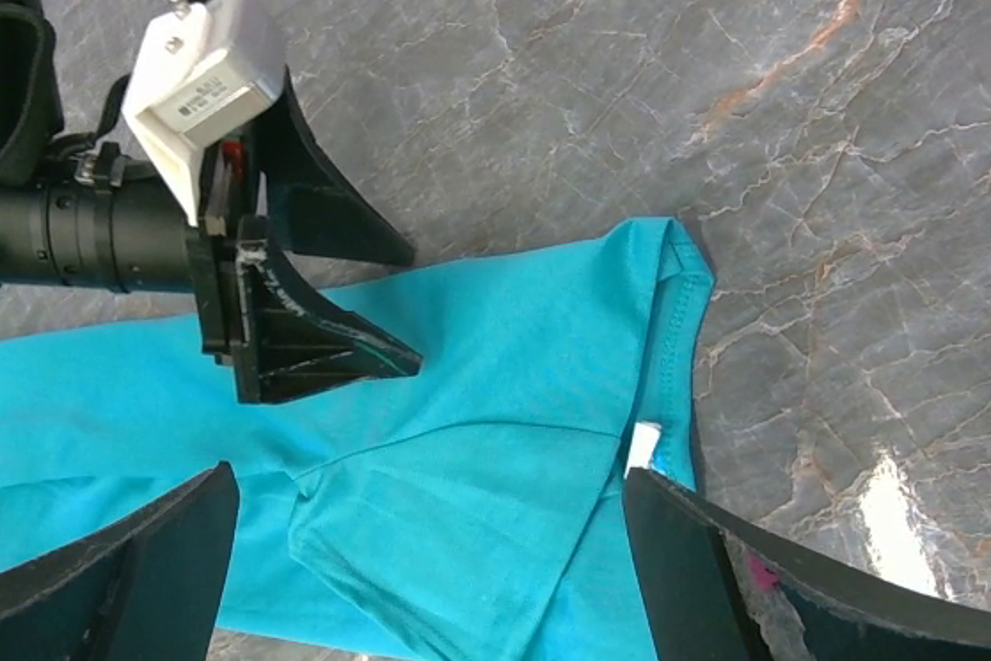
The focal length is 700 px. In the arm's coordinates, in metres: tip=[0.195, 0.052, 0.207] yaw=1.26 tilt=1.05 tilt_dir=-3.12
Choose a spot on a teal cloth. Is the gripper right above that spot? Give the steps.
Teal cloth: at (430, 516)
Where the gripper would land: (644, 464)
Gap right in the image ~ -0.103 m
Gap up in the image ~ -0.026 m
Image right, in the arm's axes = (cos(yaw), sin(yaw)) = (cos(1.26), sin(1.26)) = (0.306, 0.952)
Image up, in the arm's axes = (-sin(yaw), cos(yaw)) = (-0.952, 0.306)
Move = gap right * image right + gap up * image up = -0.103 * (0.306, 0.952) + (-0.026) * (-0.952, 0.306) = (-0.007, -0.106) m
New position = tip + move = (0.195, 0.052) + (-0.007, -0.106) = (0.188, -0.054) m
Length of the move = sqrt((-0.007)**2 + (-0.106)**2) = 0.106 m
Lined up (within 0.02 m)? 0.106 >= 0.02, so no
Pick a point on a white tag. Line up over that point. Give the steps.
White tag: at (647, 434)
Where the gripper would land: (644, 464)
Gap right in the image ~ 0.006 m
Gap up in the image ~ 0.014 m
Image right, in the arm's axes = (cos(yaw), sin(yaw)) = (cos(1.26), sin(1.26)) = (0.306, 0.952)
Image up, in the arm's axes = (-sin(yaw), cos(yaw)) = (-0.952, 0.306)
Move = gap right * image right + gap up * image up = 0.006 * (0.306, 0.952) + 0.014 * (-0.952, 0.306) = (-0.011, 0.010) m
New position = tip + move = (0.195, 0.052) + (-0.011, 0.010) = (0.184, 0.062) m
Length of the move = sqrt((-0.011)**2 + 0.010**2) = 0.015 m
Lined up before moving (within 0.02 m)? 0.015 < 0.02, so yes
